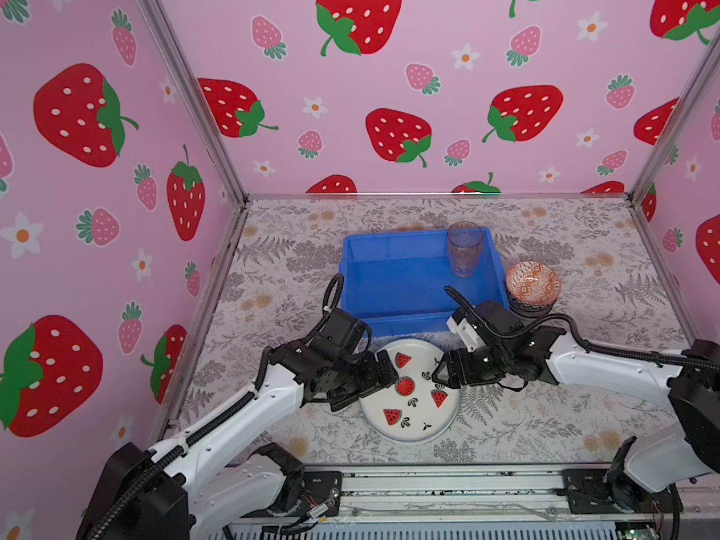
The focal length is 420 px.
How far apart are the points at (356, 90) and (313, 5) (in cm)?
20.4
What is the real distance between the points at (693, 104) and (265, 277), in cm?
114.0
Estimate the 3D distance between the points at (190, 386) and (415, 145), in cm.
78.9
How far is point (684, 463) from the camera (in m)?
0.539
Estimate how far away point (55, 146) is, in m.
0.638
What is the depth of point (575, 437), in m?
0.821
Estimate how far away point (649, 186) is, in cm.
122.3
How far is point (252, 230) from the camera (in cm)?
116.8
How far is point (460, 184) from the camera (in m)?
1.251
